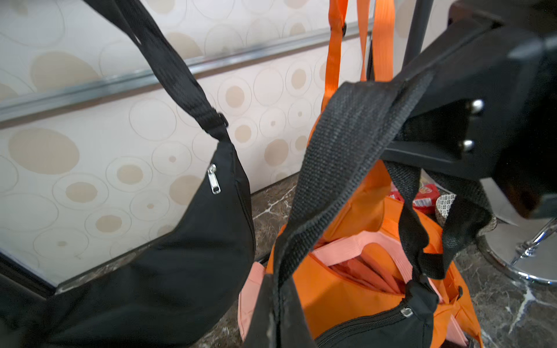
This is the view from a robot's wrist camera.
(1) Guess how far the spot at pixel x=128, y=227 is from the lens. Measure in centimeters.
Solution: Maybe 59.3 cm.
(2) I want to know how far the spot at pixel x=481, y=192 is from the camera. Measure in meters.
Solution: About 0.112 m from the camera.
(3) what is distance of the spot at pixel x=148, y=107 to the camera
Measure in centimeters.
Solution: The depth is 48.2 cm.
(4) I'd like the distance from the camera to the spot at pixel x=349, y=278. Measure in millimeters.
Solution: About 386 mm from the camera.
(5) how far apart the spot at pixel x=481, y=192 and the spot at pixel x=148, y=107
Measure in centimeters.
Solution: Roughly 59.4 cm in a straight line.
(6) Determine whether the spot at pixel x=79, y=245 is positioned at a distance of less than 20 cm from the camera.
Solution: no
